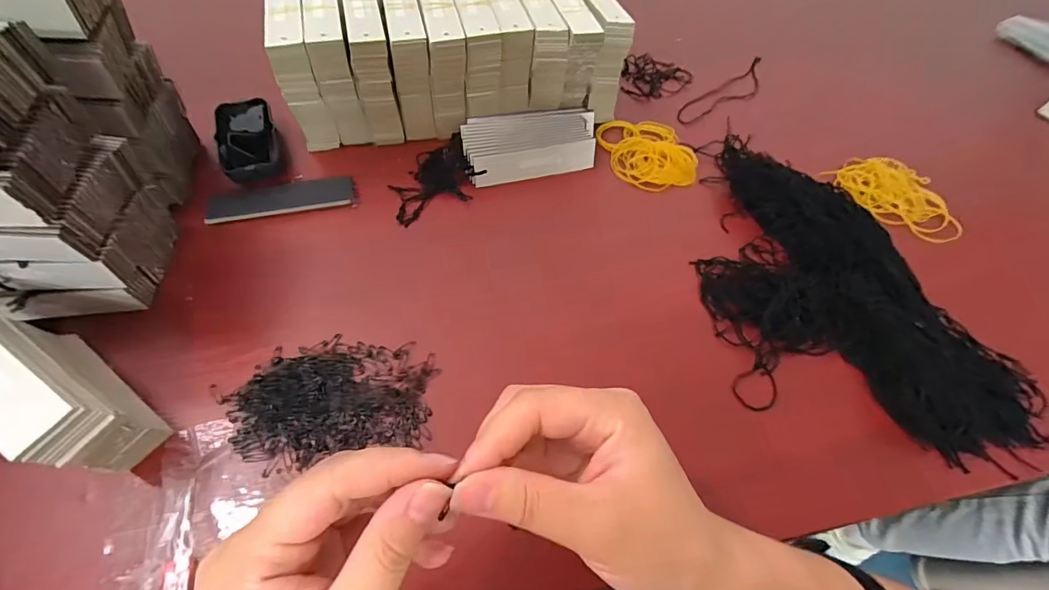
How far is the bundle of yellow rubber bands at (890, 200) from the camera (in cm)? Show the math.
Opposite edges: (843, 165), (962, 235)
True size ≈ 14.5 cm
Size in pixels = sqrt((962 - 843)^2 + (235 - 165)^2) = 138 px
Focal length ≈ 460 px
Depth = focal length * true size / size in pixels = 460 * 14.5 / 138 = 48.3 cm
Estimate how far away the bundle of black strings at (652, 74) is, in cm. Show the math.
Opposite edges: (625, 58), (691, 83)
True size ≈ 9.0 cm
Size in pixels = sqrt((691 - 625)^2 + (83 - 58)^2) = 71 px
Depth = focal length * true size / size in pixels = 460 * 9.0 / 71 = 58.3 cm
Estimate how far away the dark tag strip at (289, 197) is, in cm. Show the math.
Opposite edges: (206, 209), (355, 188)
True size ≈ 14.2 cm
Size in pixels = sqrt((355 - 206)^2 + (209 - 188)^2) = 150 px
Depth = focal length * true size / size in pixels = 460 * 14.2 / 150 = 43.5 cm
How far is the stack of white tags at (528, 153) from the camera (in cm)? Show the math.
Opposite edges: (464, 153), (595, 139)
True size ≈ 13.8 cm
Size in pixels = sqrt((595 - 464)^2 + (153 - 139)^2) = 132 px
Depth = focal length * true size / size in pixels = 460 * 13.8 / 132 = 48.1 cm
